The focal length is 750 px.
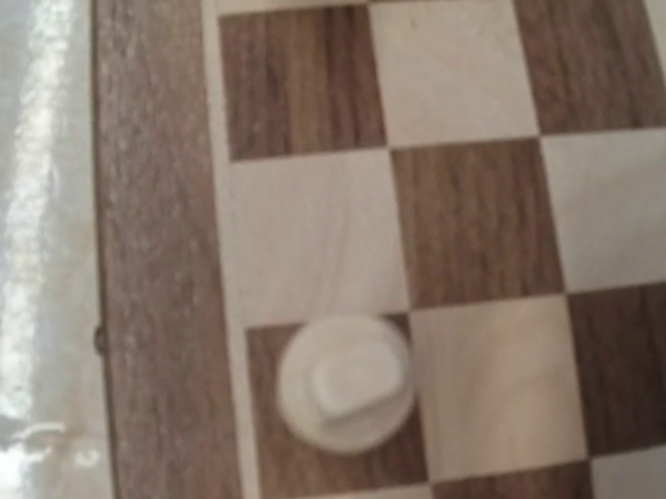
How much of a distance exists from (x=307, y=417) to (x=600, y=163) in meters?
0.089

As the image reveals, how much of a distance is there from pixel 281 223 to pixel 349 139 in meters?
0.021

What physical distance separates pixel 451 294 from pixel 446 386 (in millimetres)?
17

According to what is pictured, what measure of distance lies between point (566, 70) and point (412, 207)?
44 mm

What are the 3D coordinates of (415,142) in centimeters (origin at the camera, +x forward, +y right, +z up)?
(14.1, 1.6, 2.0)

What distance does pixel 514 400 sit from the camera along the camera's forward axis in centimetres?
13.2

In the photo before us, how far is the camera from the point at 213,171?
0.451 ft

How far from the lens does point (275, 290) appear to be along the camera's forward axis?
0.134 m

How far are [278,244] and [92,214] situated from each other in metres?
0.049

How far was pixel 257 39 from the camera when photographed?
14.3 centimetres

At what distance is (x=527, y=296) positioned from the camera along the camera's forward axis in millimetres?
136

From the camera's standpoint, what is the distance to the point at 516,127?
0.469 feet

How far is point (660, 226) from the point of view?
5.55 inches

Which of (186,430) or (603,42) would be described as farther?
(603,42)

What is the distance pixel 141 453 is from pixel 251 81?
0.072 m

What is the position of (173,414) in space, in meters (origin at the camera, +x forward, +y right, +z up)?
(0.128, -0.028, -0.029)

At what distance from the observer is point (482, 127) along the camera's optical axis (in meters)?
0.142

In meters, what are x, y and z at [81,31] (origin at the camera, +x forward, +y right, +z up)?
(0.168, -0.058, 0.051)

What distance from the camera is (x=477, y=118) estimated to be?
0.143 m
